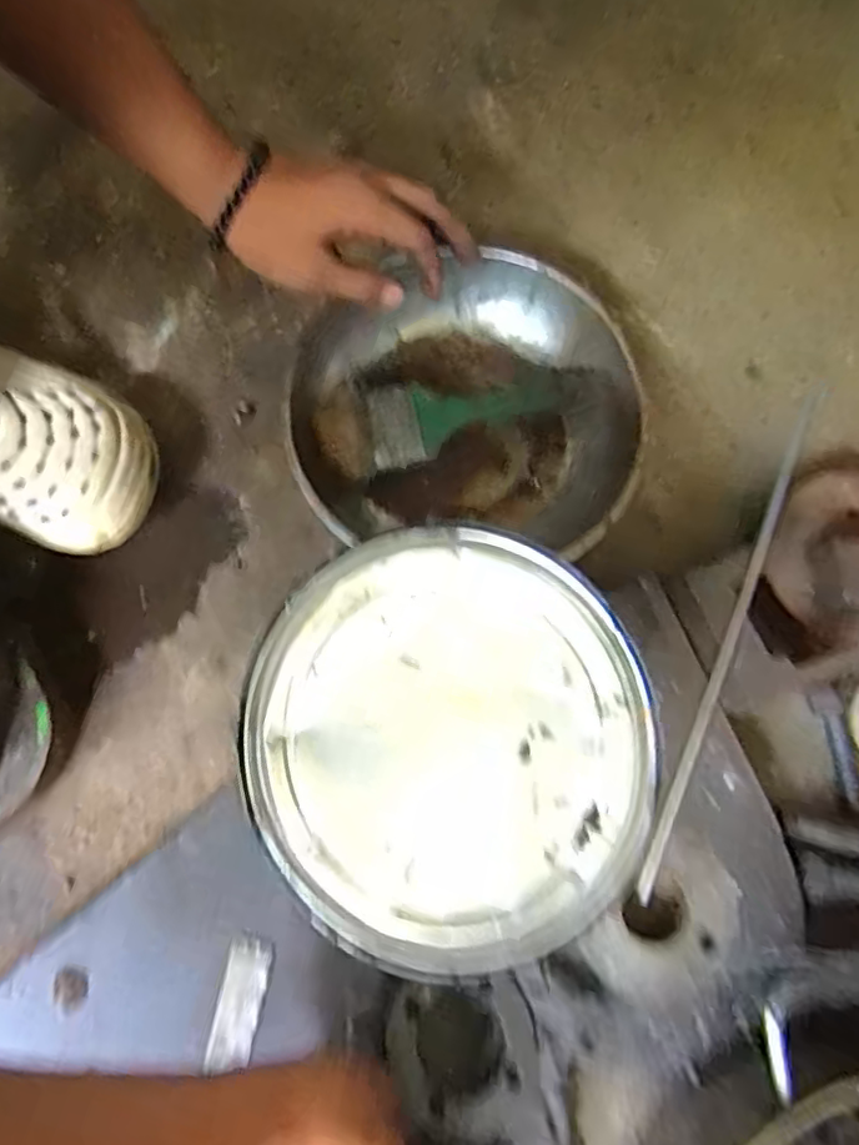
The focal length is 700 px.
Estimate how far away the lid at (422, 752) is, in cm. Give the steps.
Edge pixels: (448, 528), (448, 980)
Physical size ≈ 17.4 cm
Apparent size = 980 - 528 = 452 px
Distance = focal length · physical size / apparent size = 700 · 17.4 / 452 = 26.9 cm
